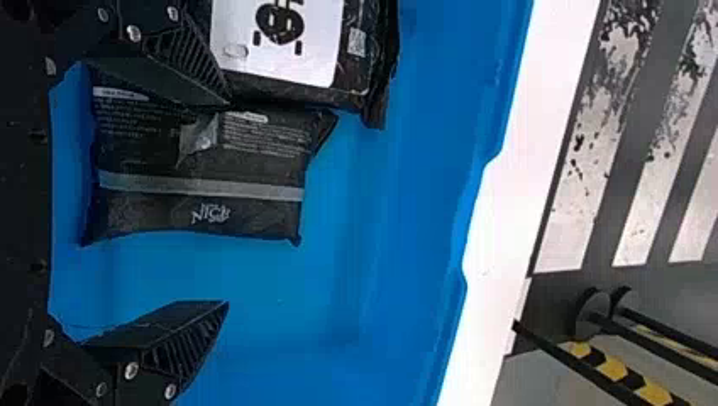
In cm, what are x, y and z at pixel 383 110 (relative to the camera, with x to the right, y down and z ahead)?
(1.5, -5.8, 23.4)

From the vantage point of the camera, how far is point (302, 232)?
258 millimetres

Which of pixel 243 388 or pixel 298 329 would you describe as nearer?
pixel 243 388

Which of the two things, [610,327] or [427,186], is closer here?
[427,186]

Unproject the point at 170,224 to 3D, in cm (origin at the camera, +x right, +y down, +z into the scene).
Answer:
(-10.2, 1.2, 19.6)

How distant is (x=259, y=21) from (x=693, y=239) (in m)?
3.417

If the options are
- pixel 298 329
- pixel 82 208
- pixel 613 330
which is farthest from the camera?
pixel 613 330

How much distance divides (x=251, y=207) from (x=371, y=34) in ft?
0.400

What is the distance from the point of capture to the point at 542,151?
0.364 m

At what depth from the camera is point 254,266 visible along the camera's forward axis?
9.70 inches

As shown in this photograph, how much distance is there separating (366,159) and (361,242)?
64 millimetres

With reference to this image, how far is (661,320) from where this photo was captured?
2.679 meters

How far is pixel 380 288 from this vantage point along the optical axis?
28.8cm

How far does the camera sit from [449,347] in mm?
253

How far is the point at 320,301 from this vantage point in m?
0.281

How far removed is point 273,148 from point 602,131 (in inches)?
76.12

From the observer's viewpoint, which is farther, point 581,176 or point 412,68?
point 581,176

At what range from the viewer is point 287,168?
0.712 feet

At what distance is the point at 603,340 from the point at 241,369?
254.8 centimetres

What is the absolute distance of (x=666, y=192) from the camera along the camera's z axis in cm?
218.6

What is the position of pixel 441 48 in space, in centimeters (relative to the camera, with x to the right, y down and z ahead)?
(5.4, -10.1, 24.0)

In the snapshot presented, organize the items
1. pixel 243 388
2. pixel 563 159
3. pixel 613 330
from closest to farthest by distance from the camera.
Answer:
pixel 243 388 → pixel 563 159 → pixel 613 330

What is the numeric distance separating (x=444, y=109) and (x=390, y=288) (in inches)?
5.42
